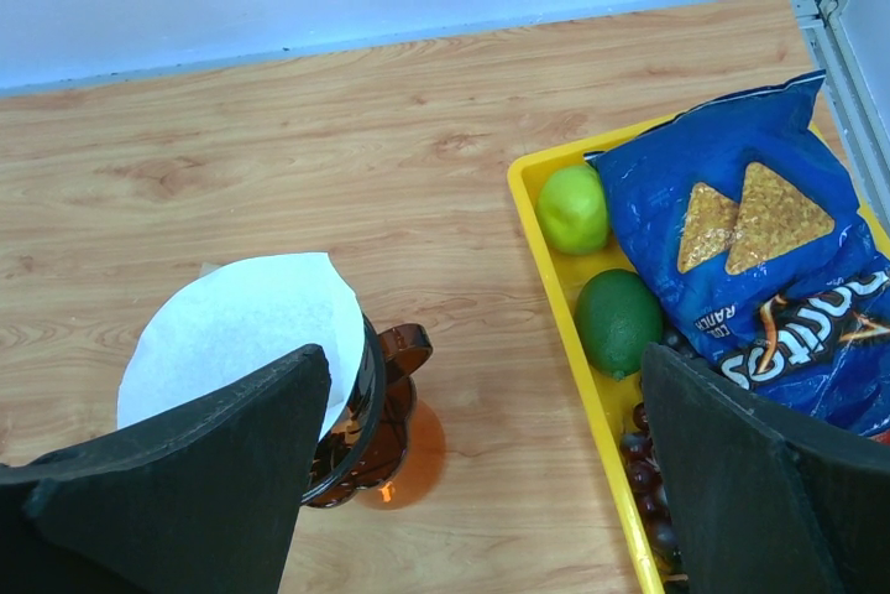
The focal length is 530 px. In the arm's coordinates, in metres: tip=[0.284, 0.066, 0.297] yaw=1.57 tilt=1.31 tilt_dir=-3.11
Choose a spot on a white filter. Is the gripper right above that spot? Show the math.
White filter: at (239, 323)
Going straight down, the gripper lands at: (525, 471)
Error right in the picture ~ -0.106 m
Error up in the picture ~ 0.036 m
Picture right, in the arm's axes = (cos(yaw), sin(yaw)) = (cos(1.57), sin(1.57)) = (0.001, 1.000)
Picture up, in the arm's axes = (-sin(yaw), cos(yaw)) = (-1.000, 0.001)
Move = error right * picture right + error up * picture up = -0.106 * (0.001, 1.000) + 0.036 * (-1.000, 0.001) = (-0.036, -0.106) m
Target = tip + move = (0.284, 0.066) + (-0.036, -0.106) = (0.248, -0.040) m
Length of the move = sqrt((-0.036)**2 + (-0.106)**2) = 0.112 m
Lined up (within 0.02 m)? 0.112 >= 0.02, so no
